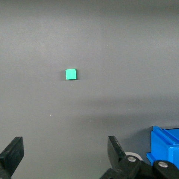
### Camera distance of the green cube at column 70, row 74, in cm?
Approximately 51.8 cm.

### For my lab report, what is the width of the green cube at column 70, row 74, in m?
Approximately 0.040 m.

